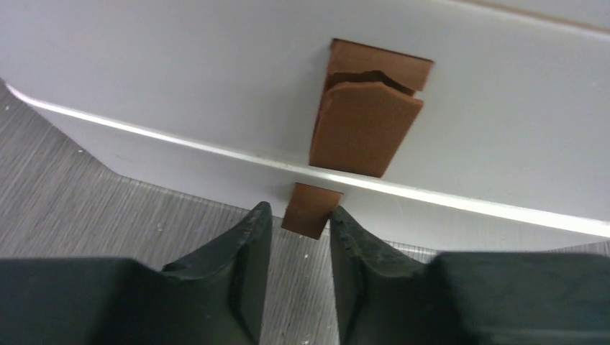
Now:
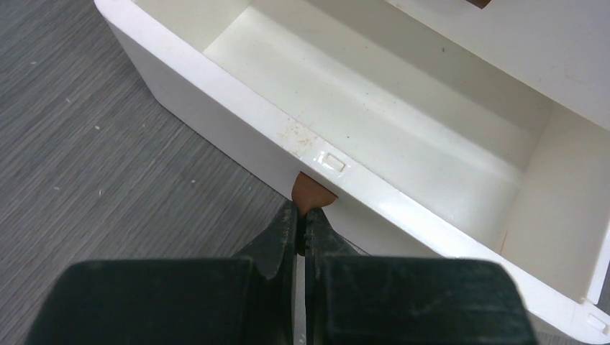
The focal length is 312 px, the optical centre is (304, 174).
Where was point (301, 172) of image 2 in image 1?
moved
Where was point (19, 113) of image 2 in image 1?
out of view
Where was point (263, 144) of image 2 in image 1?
moved
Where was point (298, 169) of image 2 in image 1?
moved
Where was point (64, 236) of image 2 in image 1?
out of view
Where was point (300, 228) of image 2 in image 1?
on the gripper
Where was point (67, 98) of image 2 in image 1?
out of view
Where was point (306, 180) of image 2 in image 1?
moved
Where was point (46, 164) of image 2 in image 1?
out of view
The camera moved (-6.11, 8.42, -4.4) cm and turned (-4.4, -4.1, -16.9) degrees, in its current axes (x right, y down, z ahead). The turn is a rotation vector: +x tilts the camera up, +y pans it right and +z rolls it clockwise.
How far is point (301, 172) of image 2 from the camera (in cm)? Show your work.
Same point in image 1: it moved, so can't triangulate
Estimated depth ≈ 13.0 cm
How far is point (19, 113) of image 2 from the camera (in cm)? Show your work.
Same point in image 1: out of view, so can't triangulate
Estimated depth ≈ 19.1 cm
